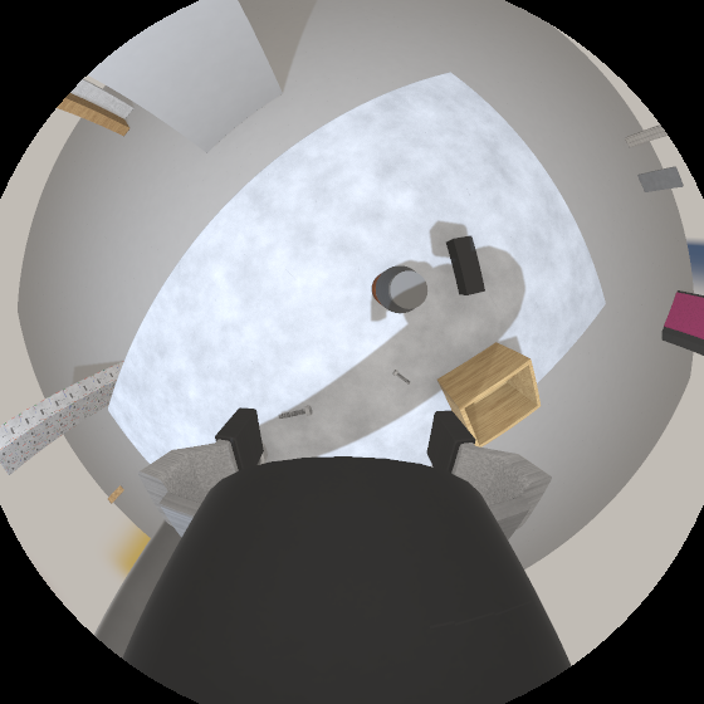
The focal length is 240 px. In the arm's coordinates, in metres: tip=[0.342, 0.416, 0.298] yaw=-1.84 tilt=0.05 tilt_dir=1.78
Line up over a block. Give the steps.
Block: at (465, 265)
Spot straight below the gripper: (354, 335)
Gap right in the picture ≈ 0.138 m
Gap up in the picture ≈ 0.101 m
Picture right, in the arm's axes = (cos(yaw), sin(yaw)) = (cos(-1.84), sin(-1.84)) = (-0.266, -0.964)
Picture up, in the arm's axes = (-sin(yaw), cos(yaw)) = (0.964, -0.266)
Move = gap right · picture right + gap up · picture up = 0.138 · (-0.266, -0.964) + 0.101 · (0.964, -0.266) = (0.061, -0.160) m
New position = tip + move = (0.342, 0.416) + (0.061, -0.160) = (0.403, 0.256) m
Length of the move = √(0.061² + (-0.160)²) = 0.171 m
Lined up before moving (within 0.02 m)? 0.171 ≥ 0.02, so no
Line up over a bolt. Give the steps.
Bolt: at (297, 412)
Spot straight below the gripper: (354, 335)
Gap right in the picture ≈ -0.082 m
Gap up in the picture ≈ -0.116 m
Picture right, in the arm's axes = (cos(yaw), sin(yaw)) = (cos(-1.84), sin(-1.84)) = (-0.266, -0.964)
Picture up, in the arm's axes = (-sin(yaw), cos(yaw)) = (0.964, -0.266)
Move = gap right · picture right + gap up · picture up = -0.082 · (-0.266, -0.964) + (-0.116) · (0.964, -0.266) = (-0.090, 0.110) m
New position = tip + move = (0.342, 0.416) + (-0.090, 0.110) = (0.252, 0.526) m
Length of the move = √((-0.090)² + 0.110²) = 0.142 m
Lined up before moving (within 0.02 m)? 0.142 ≥ 0.02, so no
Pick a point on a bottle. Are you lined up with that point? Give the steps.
Bottle: at (400, 289)
Spot straight below the gripper: (354, 335)
Gap right in the picture ≈ 0.035 m
Gap up in the picture ≈ 0.064 m
Picture right, in the arm's axes = (cos(yaw), sin(yaw)) = (cos(-1.84), sin(-1.84)) = (-0.266, -0.964)
Picture up, in the arm's axes = (-sin(yaw), cos(yaw)) = (0.964, -0.266)
Move = gap right · picture right + gap up · picture up = 0.035 · (-0.266, -0.964) + 0.064 · (0.964, -0.266) = (0.052, -0.051) m
New position = tip + move = (0.342, 0.416) + (0.052, -0.051) = (0.394, 0.365) m
Length of the move = √(0.052² + (-0.051)²) = 0.073 m
Lined up (within 0.02 m)? 0.073 ≥ 0.02, so no
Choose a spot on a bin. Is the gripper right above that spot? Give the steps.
Bin: at (499, 401)
Spot straight below the gripper: (354, 335)
Gap right in the picture ≈ 0.220 m
Gap up in the picture ≈ -0.084 m
Picture right, in the arm's axes = (cos(yaw), sin(yaw)) = (cos(-1.84), sin(-1.84)) = (-0.266, -0.964)
Picture up, in the arm's axes = (-sin(yaw), cos(yaw)) = (0.964, -0.266)
Move = gap right · picture right + gap up · picture up = 0.220 · (-0.266, -0.964) + (-0.084) · (0.964, -0.266) = (-0.139, -0.190) m
New position = tip + move = (0.342, 0.416) + (-0.139, -0.190) = (0.203, 0.226) m
Length of the move = √((-0.139)² + (-0.190)²) = 0.235 m
Lined up (within 0.02 m)? 0.235 ≥ 0.02, so no
